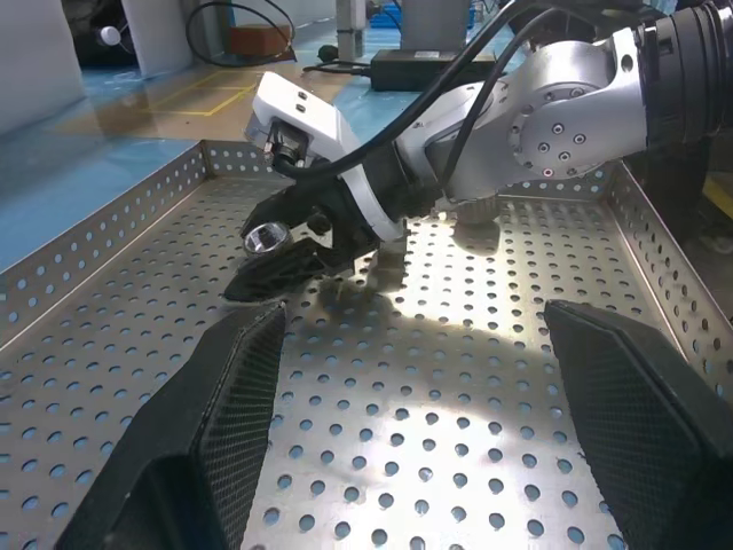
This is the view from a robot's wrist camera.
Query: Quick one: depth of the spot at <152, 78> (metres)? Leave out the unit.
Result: 0.858
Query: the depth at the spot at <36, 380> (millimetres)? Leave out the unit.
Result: 242
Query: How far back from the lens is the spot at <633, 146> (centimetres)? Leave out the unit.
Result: 22.3
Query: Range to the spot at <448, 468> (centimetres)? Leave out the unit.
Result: 19.2
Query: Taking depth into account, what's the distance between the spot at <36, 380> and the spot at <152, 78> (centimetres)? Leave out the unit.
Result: 79.8
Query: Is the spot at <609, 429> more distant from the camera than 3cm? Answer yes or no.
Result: Yes
